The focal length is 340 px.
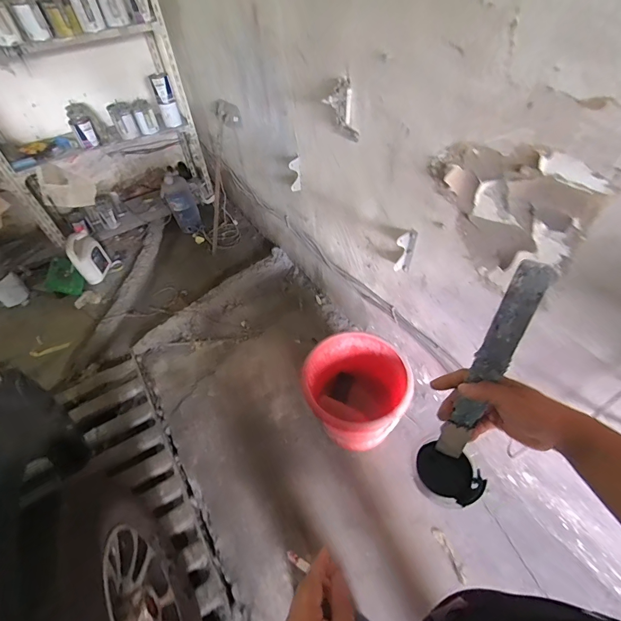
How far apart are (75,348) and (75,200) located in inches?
38.58

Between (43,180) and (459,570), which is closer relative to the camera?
(459,570)

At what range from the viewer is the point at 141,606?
0.843m

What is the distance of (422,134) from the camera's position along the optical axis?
855 millimetres

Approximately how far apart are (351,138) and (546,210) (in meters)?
0.633

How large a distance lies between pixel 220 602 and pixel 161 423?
0.727 m

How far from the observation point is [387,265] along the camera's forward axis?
1283 mm

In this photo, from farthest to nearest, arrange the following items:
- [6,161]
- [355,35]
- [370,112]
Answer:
[6,161] → [370,112] → [355,35]

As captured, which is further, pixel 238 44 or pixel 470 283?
pixel 238 44

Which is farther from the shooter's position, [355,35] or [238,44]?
[238,44]

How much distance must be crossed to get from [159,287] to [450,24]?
75.69 inches

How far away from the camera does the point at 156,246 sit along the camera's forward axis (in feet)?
7.674

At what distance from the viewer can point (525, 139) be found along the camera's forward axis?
66.4 cm

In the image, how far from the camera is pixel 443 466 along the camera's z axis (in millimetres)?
439

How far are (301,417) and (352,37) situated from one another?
4.293 ft

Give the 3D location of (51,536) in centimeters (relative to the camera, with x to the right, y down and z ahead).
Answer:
(-49.1, 42.9, 65.2)

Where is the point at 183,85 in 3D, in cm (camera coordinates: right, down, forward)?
(-79.5, -140.9, 215.3)

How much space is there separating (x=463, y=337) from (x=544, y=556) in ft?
2.581

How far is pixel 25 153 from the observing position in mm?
1897

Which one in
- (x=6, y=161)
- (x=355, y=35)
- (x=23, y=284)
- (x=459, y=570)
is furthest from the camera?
(x=23, y=284)

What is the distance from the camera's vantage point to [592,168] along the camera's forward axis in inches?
24.33

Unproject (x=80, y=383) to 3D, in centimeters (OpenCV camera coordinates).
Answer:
(-117.0, 37.4, 175.0)

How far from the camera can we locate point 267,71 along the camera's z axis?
1363mm
